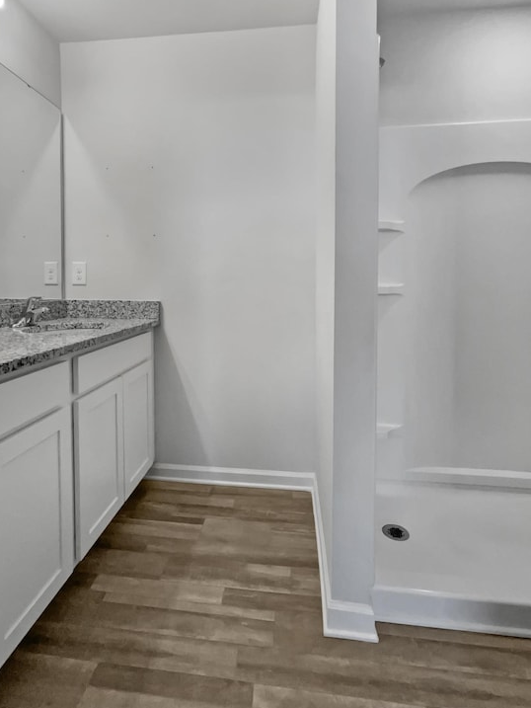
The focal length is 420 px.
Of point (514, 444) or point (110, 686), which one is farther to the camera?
point (514, 444)

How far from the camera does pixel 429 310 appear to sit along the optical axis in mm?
2089

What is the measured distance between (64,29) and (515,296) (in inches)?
101

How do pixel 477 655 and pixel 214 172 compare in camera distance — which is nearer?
pixel 477 655

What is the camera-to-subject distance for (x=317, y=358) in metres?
2.05

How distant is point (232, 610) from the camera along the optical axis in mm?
1364

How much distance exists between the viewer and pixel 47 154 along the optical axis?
2151 mm

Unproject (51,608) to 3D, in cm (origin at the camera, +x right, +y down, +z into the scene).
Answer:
(-70, 83, 135)

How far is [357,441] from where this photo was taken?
1.28 meters

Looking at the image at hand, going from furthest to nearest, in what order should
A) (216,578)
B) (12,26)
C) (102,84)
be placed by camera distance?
(102,84)
(12,26)
(216,578)

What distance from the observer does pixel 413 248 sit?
6.79ft

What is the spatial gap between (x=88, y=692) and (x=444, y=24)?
2.82m

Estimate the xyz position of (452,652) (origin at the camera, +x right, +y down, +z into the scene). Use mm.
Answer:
(536, 857, 1227)

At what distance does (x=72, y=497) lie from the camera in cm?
138

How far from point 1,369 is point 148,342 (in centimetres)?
121

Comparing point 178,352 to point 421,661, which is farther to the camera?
point 178,352

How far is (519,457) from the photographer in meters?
2.11

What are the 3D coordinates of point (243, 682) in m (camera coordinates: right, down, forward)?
(-0.06, 0.87, 1.10)

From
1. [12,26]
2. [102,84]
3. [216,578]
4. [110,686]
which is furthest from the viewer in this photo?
[102,84]

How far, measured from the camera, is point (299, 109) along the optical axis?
2130 mm

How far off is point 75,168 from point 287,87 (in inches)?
46.2

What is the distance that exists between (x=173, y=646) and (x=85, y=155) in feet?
7.44

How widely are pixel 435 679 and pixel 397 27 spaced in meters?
2.51
